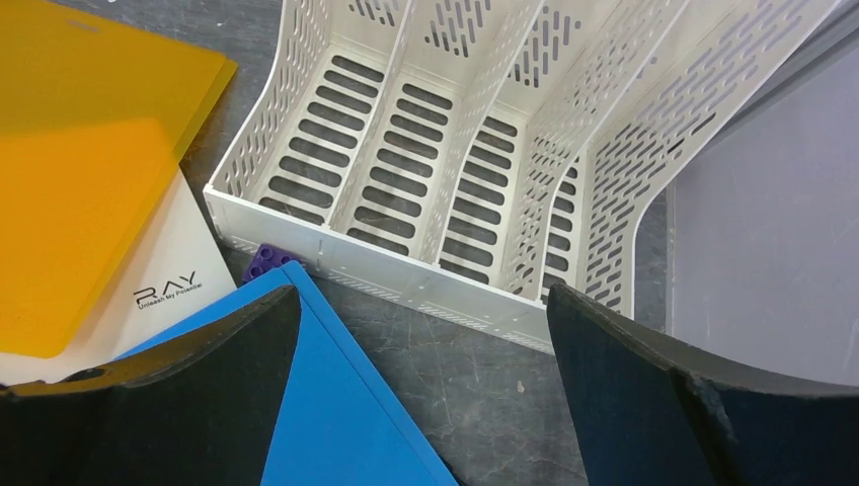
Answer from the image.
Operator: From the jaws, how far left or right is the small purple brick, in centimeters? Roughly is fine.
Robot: left: 12 cm
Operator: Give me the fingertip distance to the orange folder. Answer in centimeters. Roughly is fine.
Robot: approx. 37 cm
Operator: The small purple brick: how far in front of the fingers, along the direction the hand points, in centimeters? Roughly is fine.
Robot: approx. 12 cm
